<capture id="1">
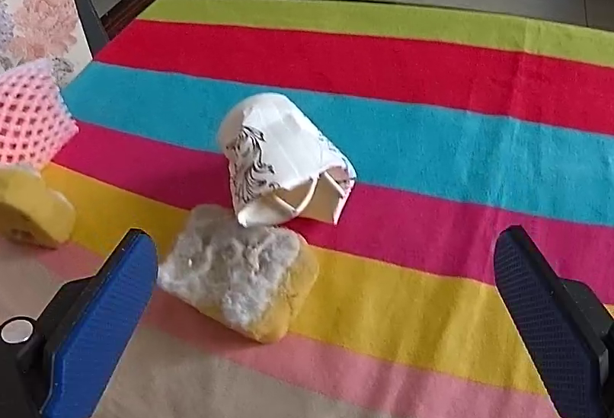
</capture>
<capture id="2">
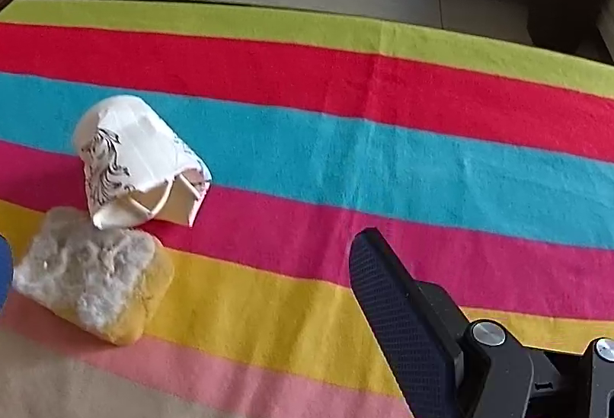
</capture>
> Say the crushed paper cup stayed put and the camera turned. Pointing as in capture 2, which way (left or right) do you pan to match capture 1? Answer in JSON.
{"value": "left"}
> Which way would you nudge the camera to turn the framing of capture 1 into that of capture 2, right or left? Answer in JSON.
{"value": "right"}
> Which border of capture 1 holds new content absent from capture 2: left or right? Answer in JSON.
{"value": "left"}
